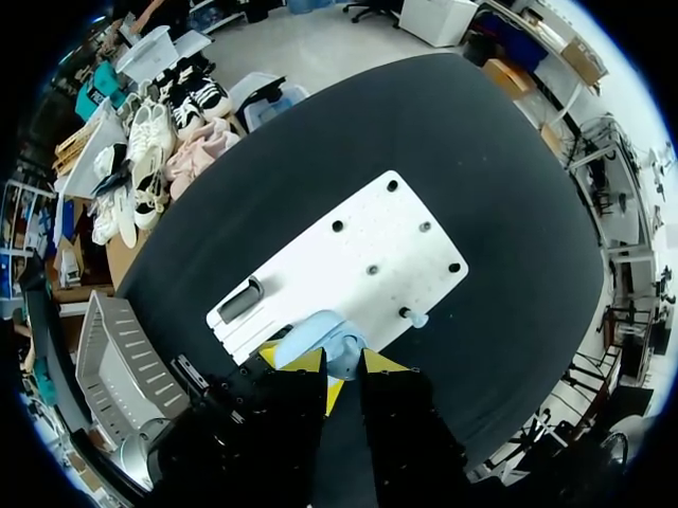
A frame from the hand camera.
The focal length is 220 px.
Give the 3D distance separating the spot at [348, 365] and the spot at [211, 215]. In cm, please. 25.7
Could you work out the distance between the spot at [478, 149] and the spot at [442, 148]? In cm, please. 6.8
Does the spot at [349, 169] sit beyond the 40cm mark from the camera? Nope
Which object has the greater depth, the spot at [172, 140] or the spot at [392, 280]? spot at [172, 140]
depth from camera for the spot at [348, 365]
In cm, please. 10.9
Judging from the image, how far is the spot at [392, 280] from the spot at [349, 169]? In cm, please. 14.4
